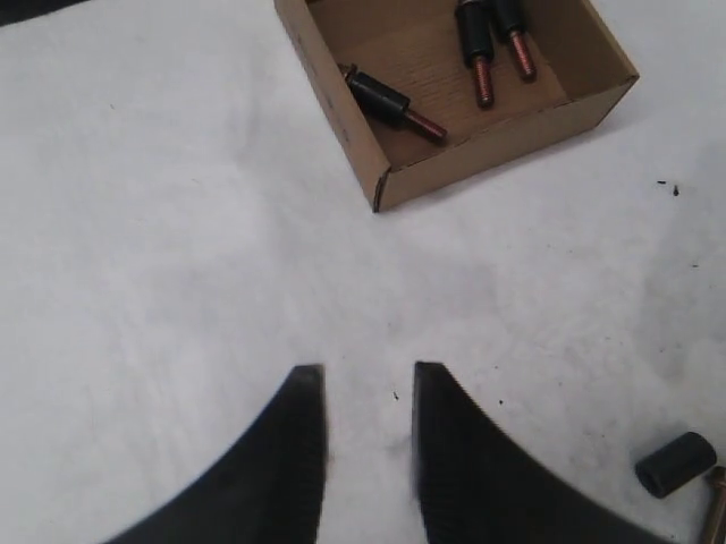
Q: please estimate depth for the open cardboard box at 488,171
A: 0.320 m
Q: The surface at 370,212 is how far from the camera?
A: 0.308 m
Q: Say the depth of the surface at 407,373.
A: 0.281 m
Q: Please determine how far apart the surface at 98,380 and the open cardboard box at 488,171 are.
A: 0.231 m
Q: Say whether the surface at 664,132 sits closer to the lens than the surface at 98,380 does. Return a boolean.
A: false
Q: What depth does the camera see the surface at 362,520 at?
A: 0.259 m
